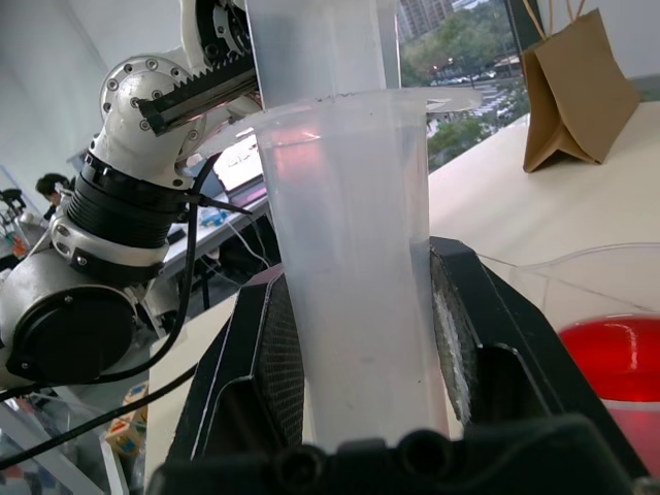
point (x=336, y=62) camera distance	0.08 m
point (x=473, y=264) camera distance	0.08 m
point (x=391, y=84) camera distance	0.08 m
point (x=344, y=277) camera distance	0.08 m
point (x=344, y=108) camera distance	0.07 m
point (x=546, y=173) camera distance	0.59 m
